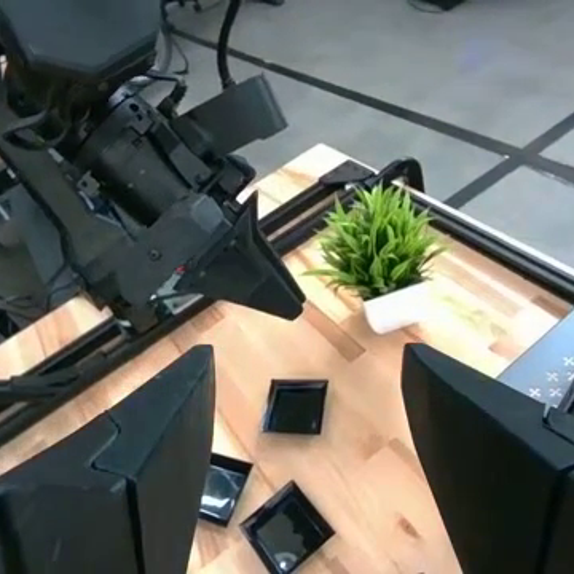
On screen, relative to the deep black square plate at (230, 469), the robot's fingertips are higher.
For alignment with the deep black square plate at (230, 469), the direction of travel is left.
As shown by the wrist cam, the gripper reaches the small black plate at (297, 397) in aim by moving down.
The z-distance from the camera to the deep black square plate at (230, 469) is 50.1 cm.
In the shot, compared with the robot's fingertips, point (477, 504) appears lower.
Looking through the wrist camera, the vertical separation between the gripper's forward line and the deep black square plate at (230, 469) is 28.9 cm down.
